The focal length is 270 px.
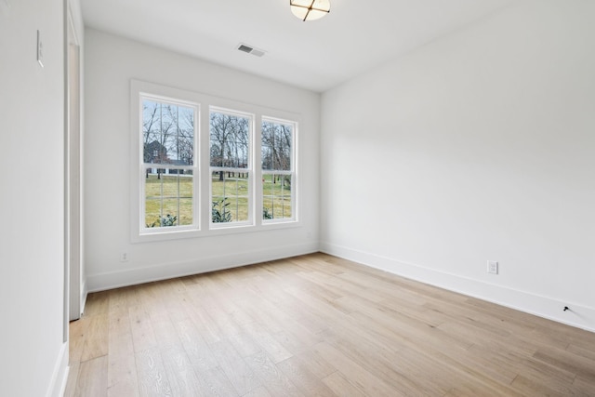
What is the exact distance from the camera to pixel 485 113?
2887 millimetres

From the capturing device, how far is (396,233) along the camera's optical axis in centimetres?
378

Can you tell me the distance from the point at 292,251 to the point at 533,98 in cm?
363

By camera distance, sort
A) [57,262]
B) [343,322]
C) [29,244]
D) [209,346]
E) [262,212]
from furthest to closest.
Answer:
[262,212], [343,322], [209,346], [57,262], [29,244]

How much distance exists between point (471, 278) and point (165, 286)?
3.47 metres

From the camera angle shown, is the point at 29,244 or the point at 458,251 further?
the point at 458,251

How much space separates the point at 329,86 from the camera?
4711mm

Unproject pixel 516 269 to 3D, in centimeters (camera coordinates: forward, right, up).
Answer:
(269, 216, -70)

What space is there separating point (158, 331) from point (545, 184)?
3.63m

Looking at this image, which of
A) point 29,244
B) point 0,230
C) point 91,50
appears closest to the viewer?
point 0,230

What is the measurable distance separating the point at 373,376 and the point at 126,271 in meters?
2.92

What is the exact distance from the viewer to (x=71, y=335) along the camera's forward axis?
2168mm

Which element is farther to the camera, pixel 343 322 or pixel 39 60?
pixel 343 322

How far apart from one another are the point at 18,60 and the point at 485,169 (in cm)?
356

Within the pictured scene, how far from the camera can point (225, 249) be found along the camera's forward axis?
3.96 meters

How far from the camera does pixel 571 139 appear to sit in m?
2.38

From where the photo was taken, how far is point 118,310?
8.43ft

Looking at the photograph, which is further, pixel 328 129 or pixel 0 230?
pixel 328 129

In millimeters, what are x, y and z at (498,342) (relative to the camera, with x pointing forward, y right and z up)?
(2102, 1549, -1109)

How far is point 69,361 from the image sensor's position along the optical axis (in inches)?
72.1

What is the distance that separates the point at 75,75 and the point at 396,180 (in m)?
3.74

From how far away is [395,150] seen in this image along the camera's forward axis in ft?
12.5

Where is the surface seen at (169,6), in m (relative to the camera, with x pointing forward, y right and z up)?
(2.69, -1.26, 1.90)
